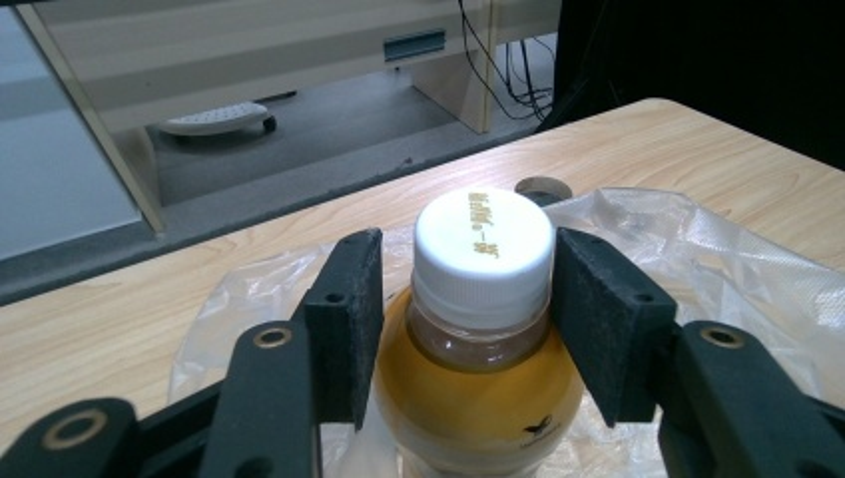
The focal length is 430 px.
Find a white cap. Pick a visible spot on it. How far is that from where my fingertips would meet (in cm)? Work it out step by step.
Where the fingertips would meet: at (459, 267), depth ~ 11.4 cm
White cap: at (485, 232), depth ~ 7.8 cm
Forward = object depth - fingertip depth = 7.8 - 11.4 = -3.6 cm
Right of the fingertips ~ 0.2 cm
Down from the fingertips ~ -0.9 cm
Distance = sqrt(forward**2 + right**2 + down**2) = sqrt((-3.6)**2 + 0.2**2 + (-0.9)**2) = 3.7 cm
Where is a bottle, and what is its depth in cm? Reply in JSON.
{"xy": [479, 385], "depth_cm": 8.4}
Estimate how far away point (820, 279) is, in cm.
19.7
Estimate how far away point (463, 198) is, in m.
0.085
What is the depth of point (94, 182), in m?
1.133
